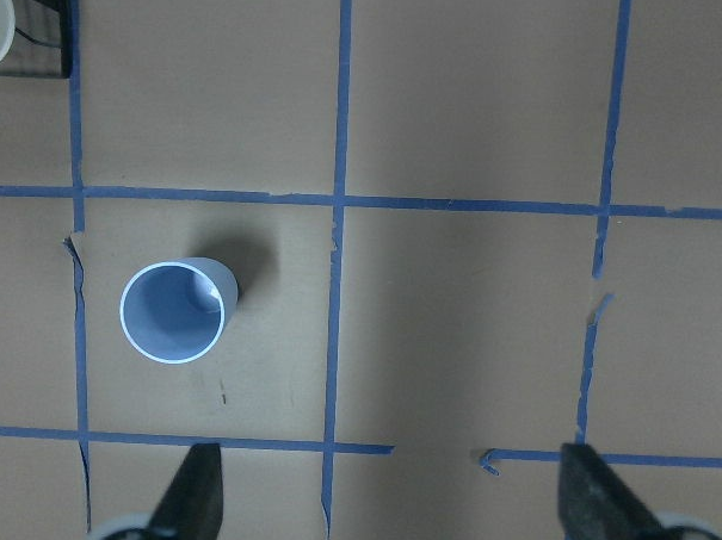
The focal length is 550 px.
- What is the remaining forward travel for the fingers to reach the cup at pixel (177,303)?
- 353 mm.
- Is the cup at pixel (177,303) sitting left or right of the fingertips?
- Left.
